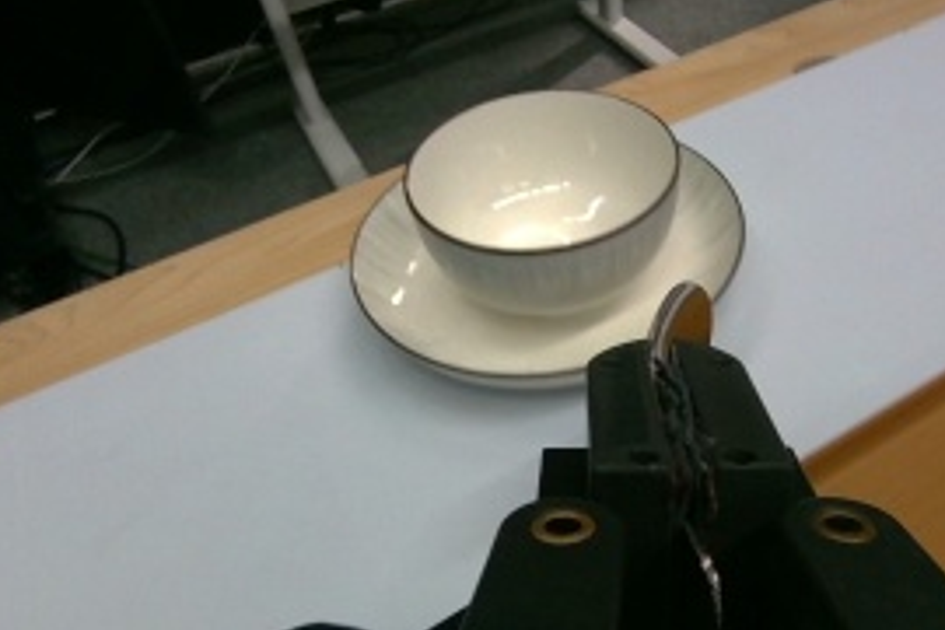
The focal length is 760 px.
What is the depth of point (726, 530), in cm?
8.1
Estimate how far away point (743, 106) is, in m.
0.455
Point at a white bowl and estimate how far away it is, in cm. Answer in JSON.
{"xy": [540, 180], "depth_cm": 35.6}
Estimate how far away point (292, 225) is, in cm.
45.3
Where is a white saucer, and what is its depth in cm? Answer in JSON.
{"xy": [491, 348], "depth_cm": 33.4}
